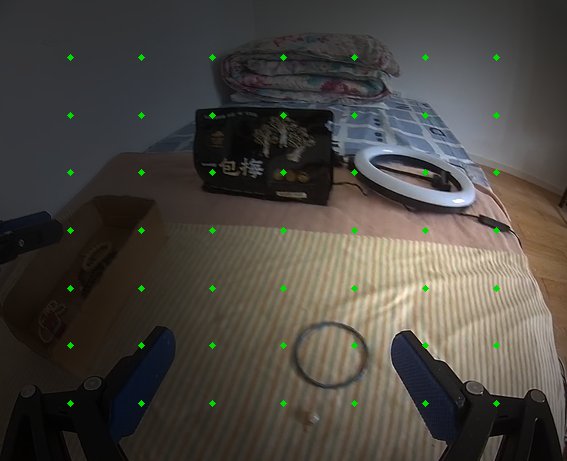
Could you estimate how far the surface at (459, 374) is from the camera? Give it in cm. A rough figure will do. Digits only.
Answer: 19
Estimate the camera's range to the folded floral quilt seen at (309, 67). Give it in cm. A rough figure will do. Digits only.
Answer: 94
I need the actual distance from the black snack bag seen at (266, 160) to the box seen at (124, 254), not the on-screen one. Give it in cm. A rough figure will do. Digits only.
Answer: 25
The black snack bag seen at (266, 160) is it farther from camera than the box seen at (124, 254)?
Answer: yes
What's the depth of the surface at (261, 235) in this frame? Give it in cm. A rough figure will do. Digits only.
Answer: 36
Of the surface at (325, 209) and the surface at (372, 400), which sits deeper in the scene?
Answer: surface at (325, 209)
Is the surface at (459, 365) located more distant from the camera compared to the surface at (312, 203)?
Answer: no
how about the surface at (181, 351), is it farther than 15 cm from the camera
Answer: yes
